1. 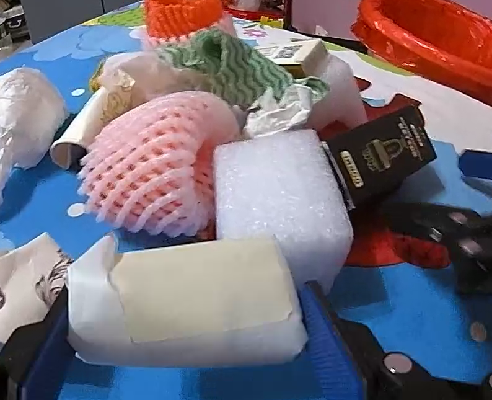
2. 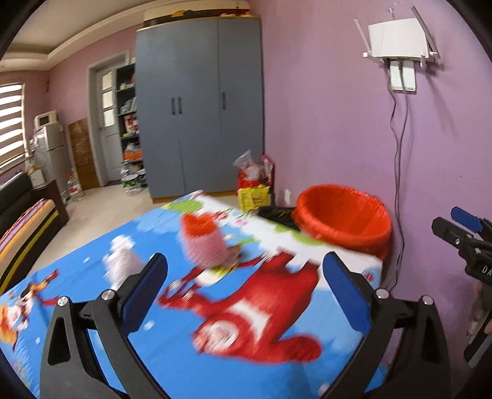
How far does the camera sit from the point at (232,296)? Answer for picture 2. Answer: About 272 millimetres.
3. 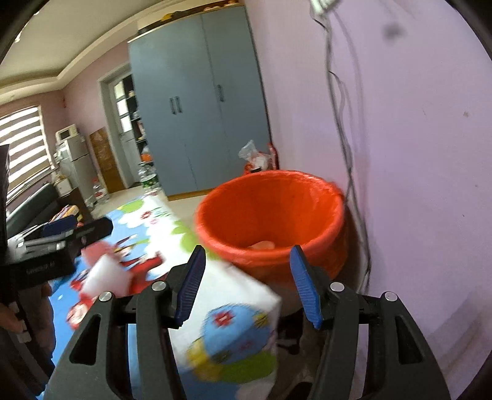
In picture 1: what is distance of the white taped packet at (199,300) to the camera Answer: Approximately 99 millimetres.
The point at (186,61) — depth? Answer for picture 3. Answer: I'd estimate 1291 millimetres.
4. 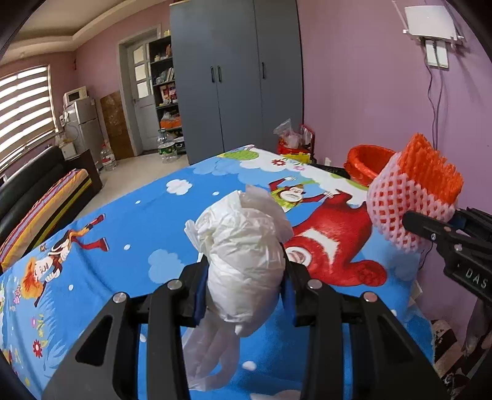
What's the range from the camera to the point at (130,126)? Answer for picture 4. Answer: 2525 millimetres or so.
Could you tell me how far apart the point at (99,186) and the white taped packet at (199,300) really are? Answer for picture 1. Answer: approx 110 millimetres
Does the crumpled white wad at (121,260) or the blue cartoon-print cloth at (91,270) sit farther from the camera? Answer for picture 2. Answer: The blue cartoon-print cloth.
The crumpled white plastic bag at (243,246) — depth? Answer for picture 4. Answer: It's about 89 millimetres away.
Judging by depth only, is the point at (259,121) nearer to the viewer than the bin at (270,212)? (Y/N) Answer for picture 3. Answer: N
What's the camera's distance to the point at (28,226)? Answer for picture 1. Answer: It's 215 millimetres away.
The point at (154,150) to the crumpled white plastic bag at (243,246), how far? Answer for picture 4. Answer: About 3358 millimetres, straight-line.
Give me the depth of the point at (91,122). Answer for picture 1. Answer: It's about 225 millimetres away.
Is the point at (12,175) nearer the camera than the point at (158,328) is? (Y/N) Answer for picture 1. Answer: N
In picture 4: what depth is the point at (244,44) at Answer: Roughly 1254 millimetres from the viewpoint.
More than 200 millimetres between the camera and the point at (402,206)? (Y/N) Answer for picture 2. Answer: Y
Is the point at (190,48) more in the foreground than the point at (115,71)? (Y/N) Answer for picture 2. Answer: Y
